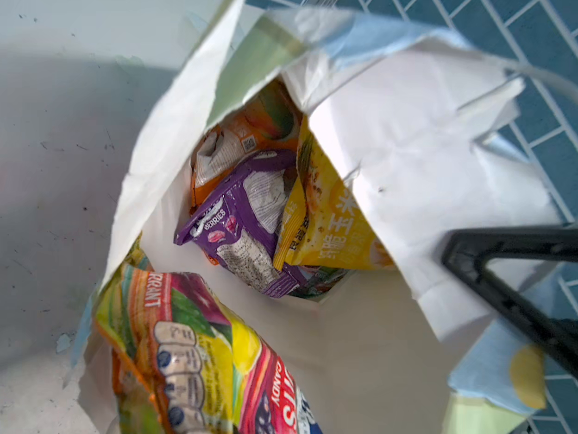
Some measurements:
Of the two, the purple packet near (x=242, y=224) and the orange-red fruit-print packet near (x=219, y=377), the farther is the purple packet.
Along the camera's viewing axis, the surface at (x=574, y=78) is 51.5 centimeters out.
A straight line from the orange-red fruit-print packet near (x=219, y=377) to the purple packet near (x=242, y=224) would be 19.7 centimeters long.
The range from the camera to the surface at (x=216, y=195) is 25.3 centimeters.
